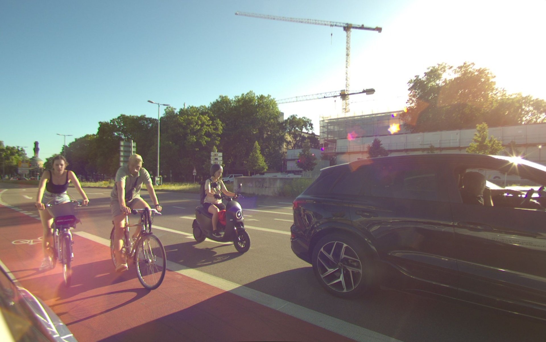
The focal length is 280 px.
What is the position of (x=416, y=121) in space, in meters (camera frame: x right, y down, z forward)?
(30.50, -9.72, 58.64)

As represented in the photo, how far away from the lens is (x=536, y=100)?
5193 centimetres

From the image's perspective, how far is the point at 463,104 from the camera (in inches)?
1861

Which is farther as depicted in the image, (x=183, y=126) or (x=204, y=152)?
(x=204, y=152)

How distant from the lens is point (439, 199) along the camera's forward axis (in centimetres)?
278

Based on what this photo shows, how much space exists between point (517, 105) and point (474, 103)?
6282 mm

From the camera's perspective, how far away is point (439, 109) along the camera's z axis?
5499 centimetres

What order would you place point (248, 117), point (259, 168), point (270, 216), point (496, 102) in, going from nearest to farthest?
point (270, 216)
point (259, 168)
point (496, 102)
point (248, 117)

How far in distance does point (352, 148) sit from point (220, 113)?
137 feet

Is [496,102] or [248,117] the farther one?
[248,117]

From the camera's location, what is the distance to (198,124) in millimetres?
62435

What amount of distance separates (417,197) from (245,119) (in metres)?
77.6

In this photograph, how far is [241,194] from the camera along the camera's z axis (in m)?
5.74

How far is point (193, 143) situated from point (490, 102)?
5487cm

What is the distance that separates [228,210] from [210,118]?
67587 millimetres

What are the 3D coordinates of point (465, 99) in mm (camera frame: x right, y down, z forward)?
(32662, -11285, 47075)

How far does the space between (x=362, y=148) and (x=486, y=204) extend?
167 feet

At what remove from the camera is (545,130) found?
1429 inches

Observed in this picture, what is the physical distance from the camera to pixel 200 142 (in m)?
61.1

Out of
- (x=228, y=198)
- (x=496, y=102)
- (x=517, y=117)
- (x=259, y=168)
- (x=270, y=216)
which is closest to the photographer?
(x=228, y=198)

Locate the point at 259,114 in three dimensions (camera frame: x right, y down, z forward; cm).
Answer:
(-259, -1500, 7920)

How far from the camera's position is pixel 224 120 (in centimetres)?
7152

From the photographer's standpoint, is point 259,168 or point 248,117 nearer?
point 259,168
